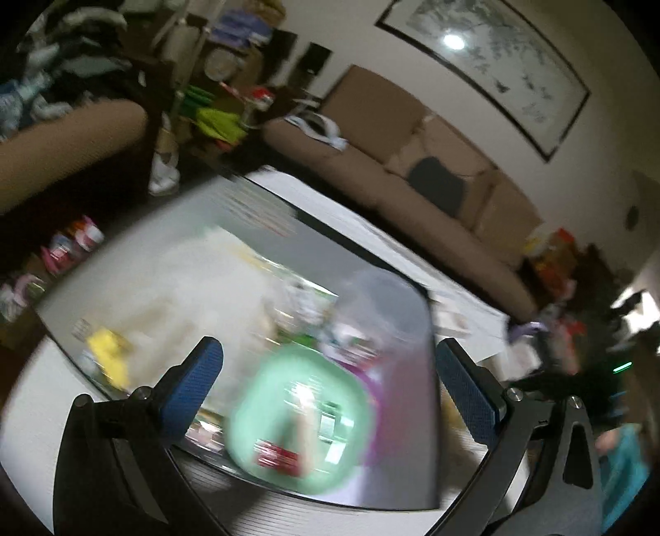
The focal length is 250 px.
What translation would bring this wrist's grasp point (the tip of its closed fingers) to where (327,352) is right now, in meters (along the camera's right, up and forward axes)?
(-0.001, -0.072, 0.172)

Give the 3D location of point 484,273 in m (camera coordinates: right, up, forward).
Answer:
(0.811, -0.042, 1.147)

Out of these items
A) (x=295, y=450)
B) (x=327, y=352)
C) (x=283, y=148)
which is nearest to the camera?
(x=295, y=450)

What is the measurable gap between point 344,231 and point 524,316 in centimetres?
139.3

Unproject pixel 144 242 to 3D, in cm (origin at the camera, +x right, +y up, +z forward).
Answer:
(-17.5, 2.2, 19.6)

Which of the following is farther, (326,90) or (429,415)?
(326,90)

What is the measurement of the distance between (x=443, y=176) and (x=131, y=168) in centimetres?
153.0

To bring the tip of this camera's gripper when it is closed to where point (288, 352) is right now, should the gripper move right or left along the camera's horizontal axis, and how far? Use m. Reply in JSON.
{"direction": "left", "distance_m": 0.035}

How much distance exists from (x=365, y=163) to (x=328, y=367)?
47.39 inches

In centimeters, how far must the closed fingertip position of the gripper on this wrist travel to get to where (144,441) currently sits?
10.2

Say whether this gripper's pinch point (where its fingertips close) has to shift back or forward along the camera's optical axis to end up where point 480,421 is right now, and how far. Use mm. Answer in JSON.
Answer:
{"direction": "back", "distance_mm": 66}

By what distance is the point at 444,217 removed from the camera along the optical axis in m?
1.339

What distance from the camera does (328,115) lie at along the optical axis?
4.619 feet

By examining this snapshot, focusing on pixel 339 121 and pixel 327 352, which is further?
pixel 339 121

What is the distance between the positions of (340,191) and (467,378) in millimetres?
1044

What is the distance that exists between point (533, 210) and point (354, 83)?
5.056 ft

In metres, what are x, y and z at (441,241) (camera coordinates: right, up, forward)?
(0.523, 0.113, 1.090)

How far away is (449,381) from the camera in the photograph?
0.094 meters

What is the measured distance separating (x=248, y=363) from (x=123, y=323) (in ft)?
0.343

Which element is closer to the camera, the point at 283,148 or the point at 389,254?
the point at 389,254

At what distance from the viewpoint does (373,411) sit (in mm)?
267

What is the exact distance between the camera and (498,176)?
139.1 cm

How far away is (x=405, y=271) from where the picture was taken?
571 millimetres

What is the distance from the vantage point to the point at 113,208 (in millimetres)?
637

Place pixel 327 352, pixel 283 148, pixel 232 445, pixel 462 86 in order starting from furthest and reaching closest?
pixel 462 86, pixel 283 148, pixel 327 352, pixel 232 445

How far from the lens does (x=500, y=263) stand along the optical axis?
141.9 centimetres

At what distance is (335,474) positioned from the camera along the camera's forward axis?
0.175 meters
